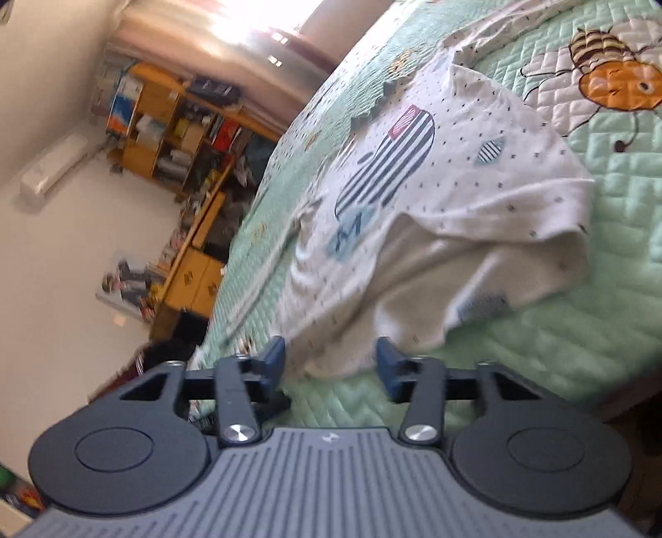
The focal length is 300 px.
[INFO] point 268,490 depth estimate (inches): 1.5
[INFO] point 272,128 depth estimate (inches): 90.0
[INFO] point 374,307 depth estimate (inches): 9.3
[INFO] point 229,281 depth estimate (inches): 35.6
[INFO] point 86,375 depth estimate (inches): 59.0
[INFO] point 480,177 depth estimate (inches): 7.5
